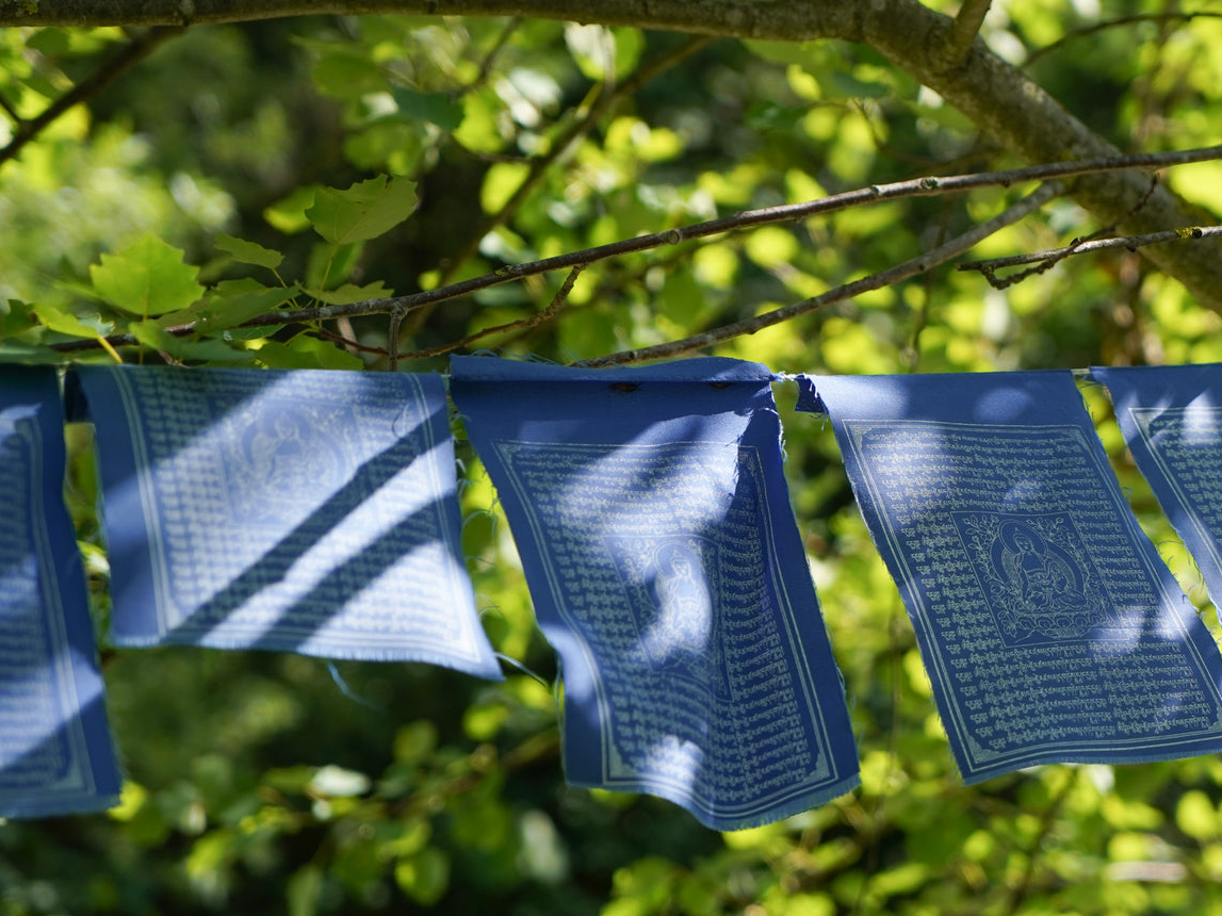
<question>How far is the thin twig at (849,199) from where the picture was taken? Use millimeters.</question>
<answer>roughly 903 millimeters</answer>
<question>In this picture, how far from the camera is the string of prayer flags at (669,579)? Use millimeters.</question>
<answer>roughly 847 millimeters</answer>
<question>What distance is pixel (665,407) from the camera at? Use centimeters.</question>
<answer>roughly 90.0 centimeters</answer>
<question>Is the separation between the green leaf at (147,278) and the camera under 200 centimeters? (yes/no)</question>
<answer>yes</answer>
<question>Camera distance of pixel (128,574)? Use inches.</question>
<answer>roughly 29.0 inches</answer>
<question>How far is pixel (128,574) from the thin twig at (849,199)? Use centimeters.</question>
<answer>roughly 40.6 centimeters</answer>
